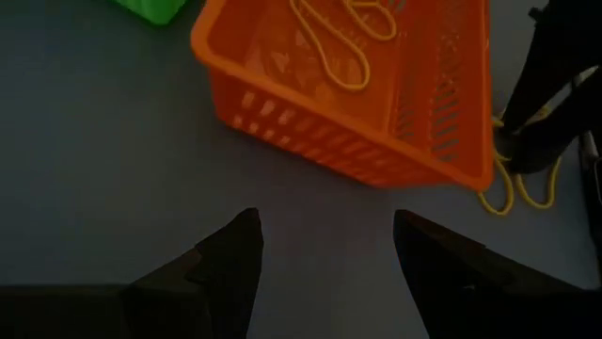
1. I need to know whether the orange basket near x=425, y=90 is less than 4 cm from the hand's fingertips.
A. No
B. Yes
A
